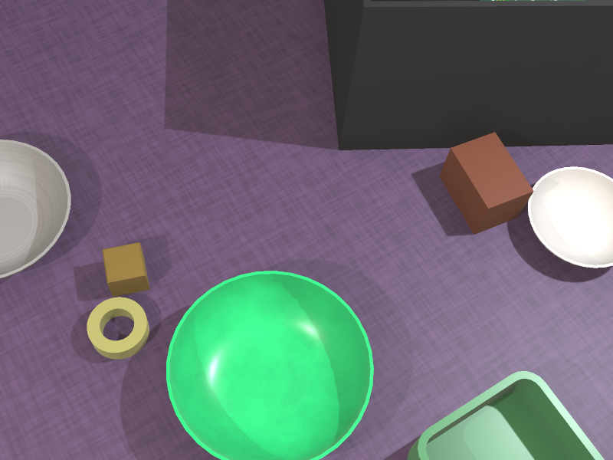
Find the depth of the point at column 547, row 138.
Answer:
86.2 cm
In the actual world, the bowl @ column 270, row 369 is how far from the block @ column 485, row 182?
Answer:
28.4 cm
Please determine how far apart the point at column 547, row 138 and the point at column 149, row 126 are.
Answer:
44.1 cm
